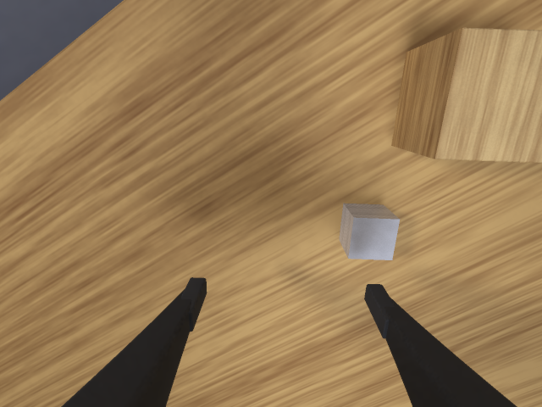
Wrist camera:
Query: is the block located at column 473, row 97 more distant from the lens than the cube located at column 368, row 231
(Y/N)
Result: N
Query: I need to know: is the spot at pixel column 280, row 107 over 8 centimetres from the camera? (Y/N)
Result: Y
